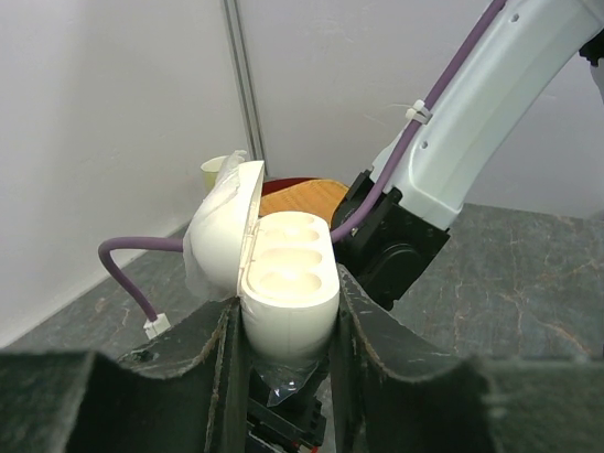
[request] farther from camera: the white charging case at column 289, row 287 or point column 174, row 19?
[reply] point column 174, row 19
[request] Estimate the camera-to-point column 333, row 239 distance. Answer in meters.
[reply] 0.314 m
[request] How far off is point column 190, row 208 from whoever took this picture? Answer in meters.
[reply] 0.921 m
